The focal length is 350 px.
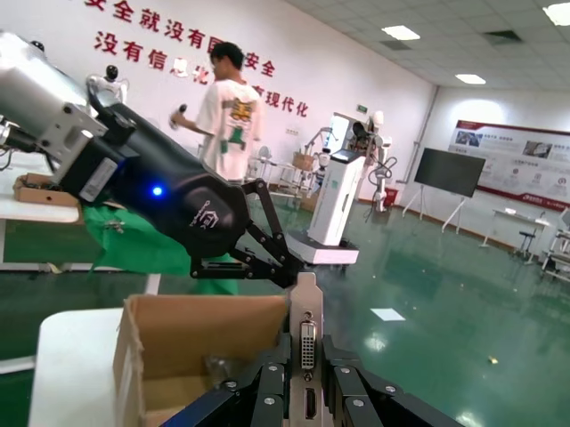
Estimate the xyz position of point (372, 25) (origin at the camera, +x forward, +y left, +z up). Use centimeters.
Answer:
(588.1, -145.7, 324.1)

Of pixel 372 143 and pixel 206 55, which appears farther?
pixel 206 55

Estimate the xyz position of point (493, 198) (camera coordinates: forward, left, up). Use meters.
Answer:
(6.327, -3.779, 0.312)

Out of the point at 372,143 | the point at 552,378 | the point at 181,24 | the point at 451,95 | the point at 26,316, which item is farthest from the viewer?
the point at 451,95

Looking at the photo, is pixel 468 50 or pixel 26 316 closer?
pixel 26 316

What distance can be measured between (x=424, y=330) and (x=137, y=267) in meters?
2.230

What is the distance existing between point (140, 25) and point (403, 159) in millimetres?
5739

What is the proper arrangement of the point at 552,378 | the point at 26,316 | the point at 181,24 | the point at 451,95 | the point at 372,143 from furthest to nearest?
the point at 451,95
the point at 181,24
the point at 372,143
the point at 552,378
the point at 26,316

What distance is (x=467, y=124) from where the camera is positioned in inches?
268.63

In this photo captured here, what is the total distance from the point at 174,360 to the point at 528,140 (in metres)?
7.102

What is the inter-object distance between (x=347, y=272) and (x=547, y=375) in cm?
173.2

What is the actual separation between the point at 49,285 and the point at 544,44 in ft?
21.080

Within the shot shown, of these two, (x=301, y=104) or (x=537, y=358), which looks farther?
(x=301, y=104)

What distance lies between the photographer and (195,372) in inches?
24.91

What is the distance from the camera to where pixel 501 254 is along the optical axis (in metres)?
5.850

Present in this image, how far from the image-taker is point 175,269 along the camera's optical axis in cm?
149.6

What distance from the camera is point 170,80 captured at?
5648 millimetres

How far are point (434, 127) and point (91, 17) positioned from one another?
255.10 inches

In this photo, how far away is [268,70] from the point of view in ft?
20.141

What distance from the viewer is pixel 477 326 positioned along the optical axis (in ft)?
9.916

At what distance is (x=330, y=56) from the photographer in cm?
653.3

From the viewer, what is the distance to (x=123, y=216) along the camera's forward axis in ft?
4.445

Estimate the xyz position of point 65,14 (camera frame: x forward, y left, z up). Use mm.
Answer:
(4889, 3138, 2856)
